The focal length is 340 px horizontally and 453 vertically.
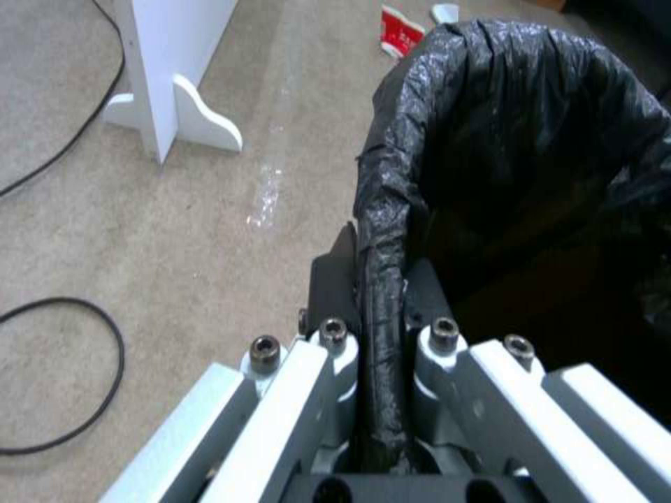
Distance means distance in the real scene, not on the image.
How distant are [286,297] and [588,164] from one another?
488 millimetres

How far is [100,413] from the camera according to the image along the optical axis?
17.54 inches

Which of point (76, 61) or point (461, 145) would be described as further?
point (76, 61)

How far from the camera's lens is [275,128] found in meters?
0.832

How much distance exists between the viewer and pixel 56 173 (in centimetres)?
63.1

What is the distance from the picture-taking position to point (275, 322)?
57.5 cm

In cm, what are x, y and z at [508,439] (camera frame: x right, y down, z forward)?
(3.3, 2.7, 6.5)

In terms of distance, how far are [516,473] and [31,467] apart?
0.552 meters

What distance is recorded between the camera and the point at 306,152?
81.2cm

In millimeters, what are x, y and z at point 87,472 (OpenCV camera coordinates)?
(-306, 205, 414)

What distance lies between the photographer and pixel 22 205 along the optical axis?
0.582 m

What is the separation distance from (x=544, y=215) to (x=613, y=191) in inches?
1.37

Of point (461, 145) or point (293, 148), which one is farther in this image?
point (293, 148)

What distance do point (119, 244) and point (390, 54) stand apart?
36.67 inches

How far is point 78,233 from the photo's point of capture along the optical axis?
0.578 meters

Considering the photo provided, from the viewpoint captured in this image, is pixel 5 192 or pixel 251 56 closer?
pixel 5 192

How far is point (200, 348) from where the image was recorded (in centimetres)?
52.4

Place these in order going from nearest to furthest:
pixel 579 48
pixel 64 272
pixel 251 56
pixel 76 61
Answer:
pixel 579 48 < pixel 64 272 < pixel 76 61 < pixel 251 56

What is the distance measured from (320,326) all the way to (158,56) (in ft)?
2.142

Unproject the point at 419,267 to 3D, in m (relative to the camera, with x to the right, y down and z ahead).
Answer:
(0.027, 0.004, 0.112)

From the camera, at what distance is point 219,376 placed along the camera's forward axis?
3.05 inches

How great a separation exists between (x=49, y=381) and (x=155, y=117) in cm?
35.7

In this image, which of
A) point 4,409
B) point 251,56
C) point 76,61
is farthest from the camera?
point 251,56
